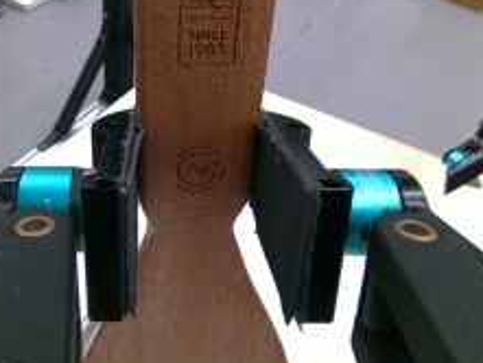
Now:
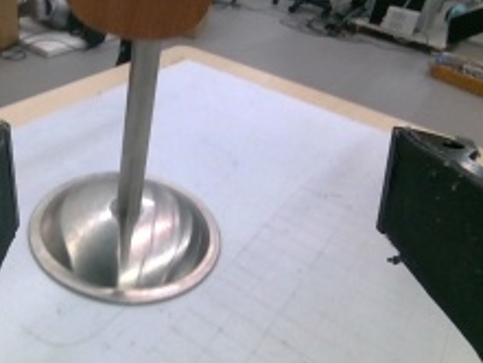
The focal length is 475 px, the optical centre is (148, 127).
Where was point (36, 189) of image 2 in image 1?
hidden
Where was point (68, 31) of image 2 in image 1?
out of view
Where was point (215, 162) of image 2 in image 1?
hidden
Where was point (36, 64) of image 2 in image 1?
[15, 21]
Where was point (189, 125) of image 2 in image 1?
hidden
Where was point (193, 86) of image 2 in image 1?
hidden
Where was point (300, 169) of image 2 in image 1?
hidden
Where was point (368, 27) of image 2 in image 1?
out of view
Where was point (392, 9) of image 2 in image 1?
out of view
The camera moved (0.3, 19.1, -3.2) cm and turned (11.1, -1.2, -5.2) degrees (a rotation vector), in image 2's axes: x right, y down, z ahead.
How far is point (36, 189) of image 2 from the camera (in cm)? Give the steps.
Same point in image 1: hidden, so can't triangulate
Depth by eye ≈ 41.1 cm
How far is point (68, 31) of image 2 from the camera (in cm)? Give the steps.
Same point in image 1: out of view, so can't triangulate
Depth by eye ≈ 257.4 cm
